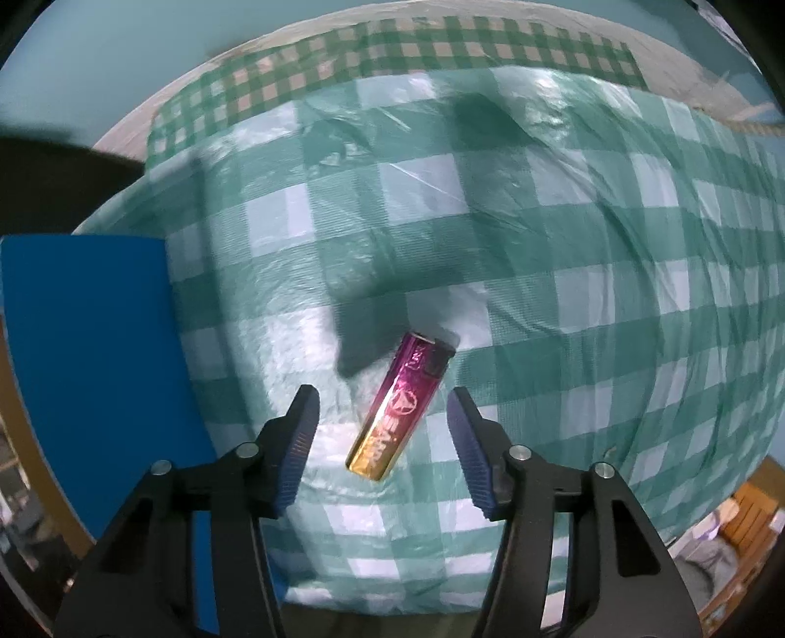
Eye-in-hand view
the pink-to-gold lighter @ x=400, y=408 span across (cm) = 2.3
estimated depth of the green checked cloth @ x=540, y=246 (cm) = 11.8
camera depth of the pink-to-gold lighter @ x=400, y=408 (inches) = 5.1
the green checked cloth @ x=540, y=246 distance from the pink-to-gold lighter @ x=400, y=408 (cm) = 9.5
